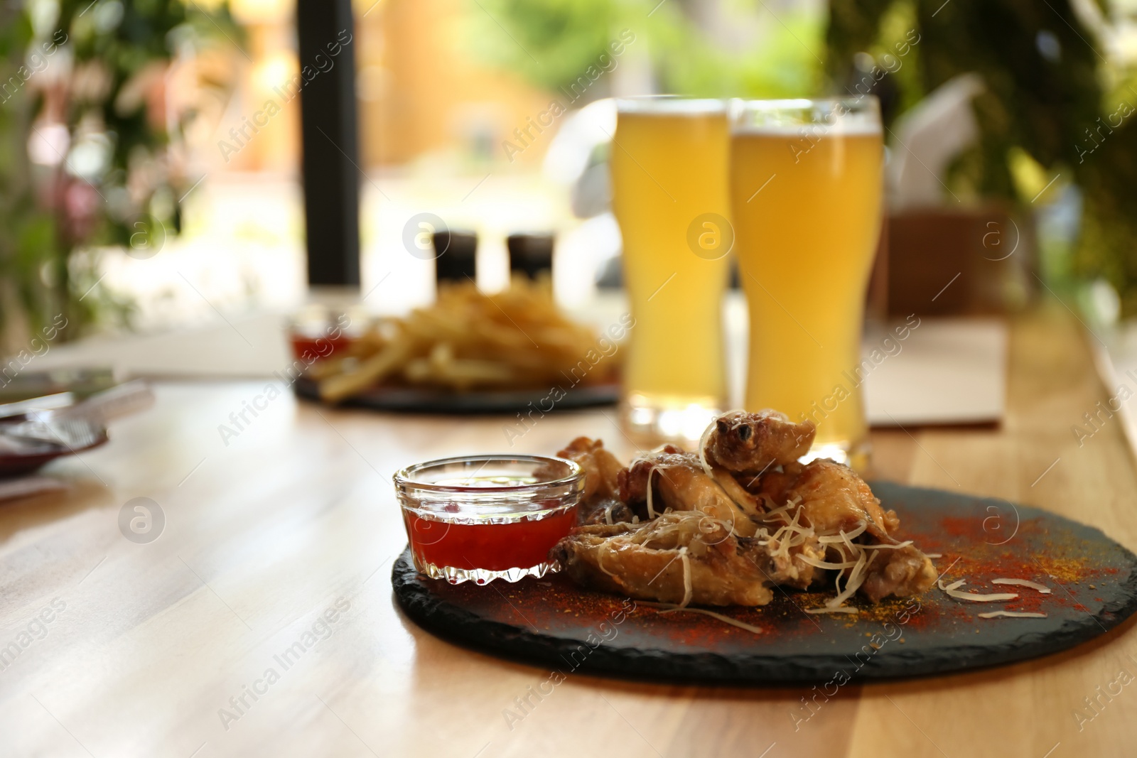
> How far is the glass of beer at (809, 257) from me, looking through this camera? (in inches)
37.8 in
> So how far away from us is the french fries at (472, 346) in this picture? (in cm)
119.8 cm
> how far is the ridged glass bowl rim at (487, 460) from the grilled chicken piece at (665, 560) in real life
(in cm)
11.8 cm
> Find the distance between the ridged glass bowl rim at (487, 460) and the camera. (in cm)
79.5 cm
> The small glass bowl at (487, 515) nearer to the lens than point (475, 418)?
yes
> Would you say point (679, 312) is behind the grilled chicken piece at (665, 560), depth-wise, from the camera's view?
yes
